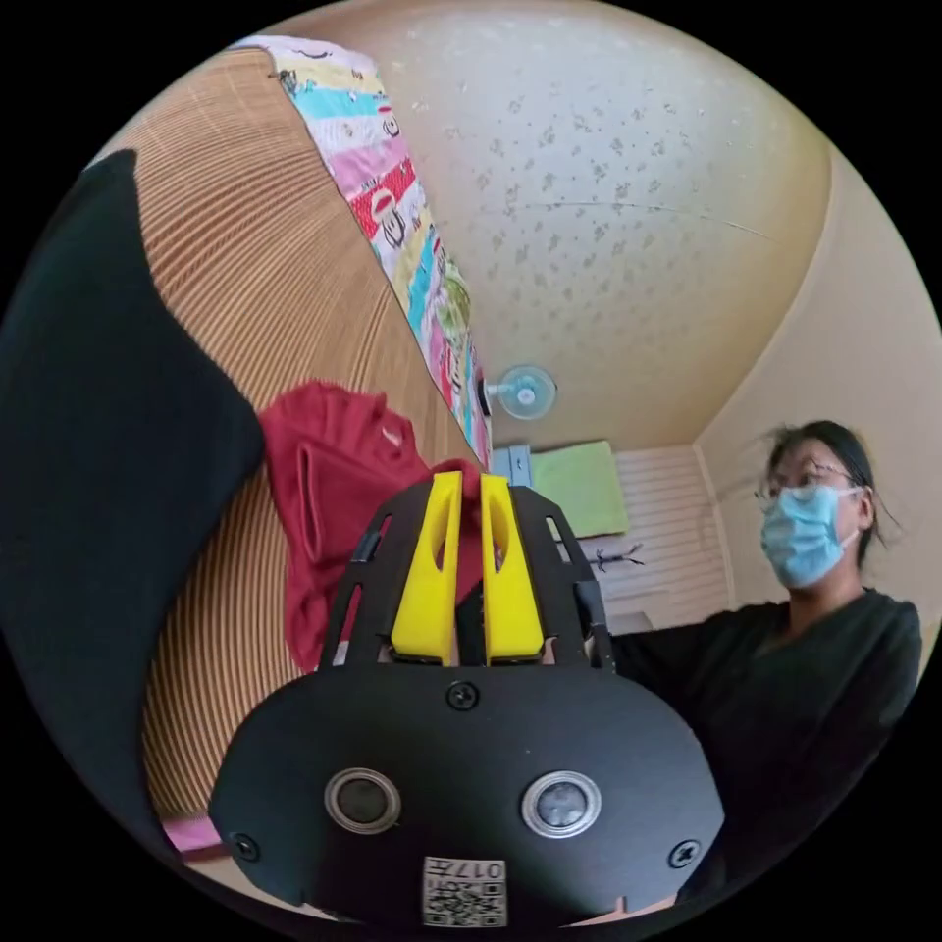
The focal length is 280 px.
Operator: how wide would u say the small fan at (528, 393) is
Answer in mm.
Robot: Roughly 373 millimeters.
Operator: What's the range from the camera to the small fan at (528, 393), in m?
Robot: Roughly 1.719 meters.
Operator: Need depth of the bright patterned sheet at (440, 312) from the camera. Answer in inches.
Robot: Roughly 39.5 inches.
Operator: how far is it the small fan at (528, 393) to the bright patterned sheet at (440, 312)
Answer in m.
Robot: Roughly 0.873 meters.
